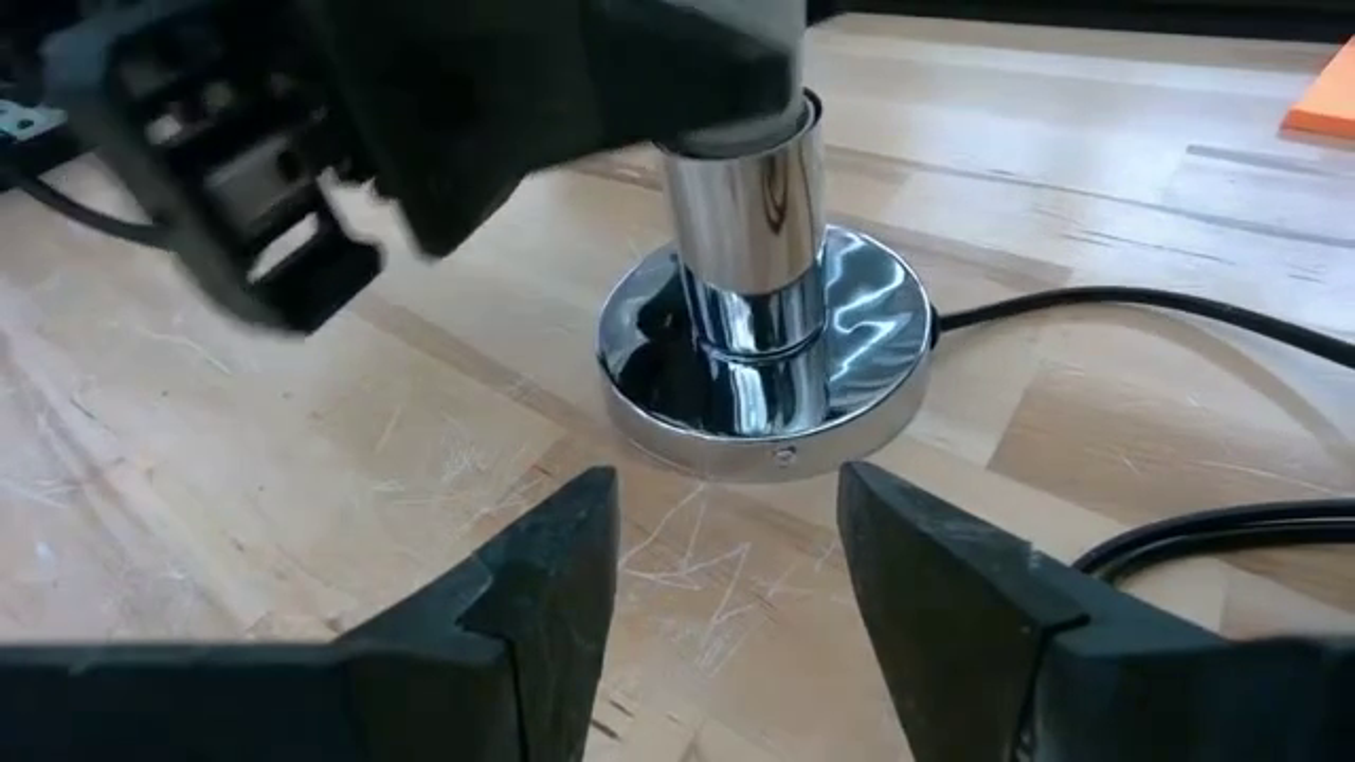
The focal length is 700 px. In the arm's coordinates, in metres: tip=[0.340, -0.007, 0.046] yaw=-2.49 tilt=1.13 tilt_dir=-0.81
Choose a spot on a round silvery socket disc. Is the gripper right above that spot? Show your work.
Round silvery socket disc: pixel (763, 369)
Where the gripper would land: (787, 653)
Offset right in the picture: about 0.002 m
Offset up in the picture: about 0.070 m
Picture right, in the arm's axes = (cos(yaw), sin(yaw)) = (cos(-2.49), sin(-2.49)) = (-0.795, -0.606)
Picture up, in the arm's axes = (-sin(yaw), cos(yaw)) = (0.606, -0.795)
Move = offset right * picture right + offset up * picture up = 0.002 * (-0.795, -0.606) + 0.070 * (0.606, -0.795) = (0.041, -0.057) m
Goal = tip + move = (0.340, -0.007) + (0.041, -0.057) = (0.381, -0.064) m
Length of the move = sqrt(0.041^2 + (-0.057)^2) = 0.070 m
Lined up (within 0.02 m)? 0.070 >= 0.02, so no
